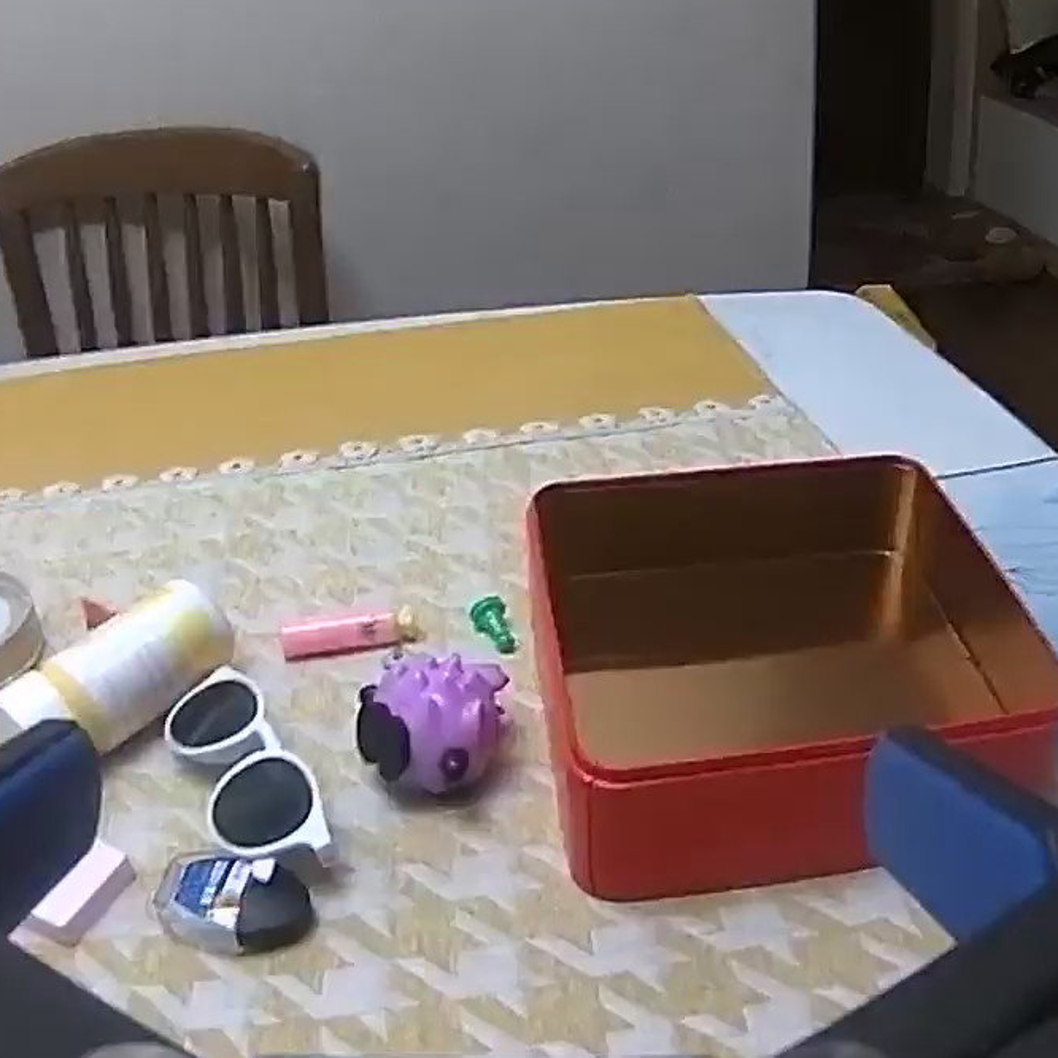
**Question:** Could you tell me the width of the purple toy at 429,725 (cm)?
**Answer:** 5.4

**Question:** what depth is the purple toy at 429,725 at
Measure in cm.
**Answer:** 42.0

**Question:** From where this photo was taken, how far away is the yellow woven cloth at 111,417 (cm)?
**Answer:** 73.5

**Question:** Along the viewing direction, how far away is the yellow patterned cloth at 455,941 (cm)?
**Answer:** 37.8

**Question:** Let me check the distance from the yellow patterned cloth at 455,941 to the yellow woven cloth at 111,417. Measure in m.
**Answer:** 0.465

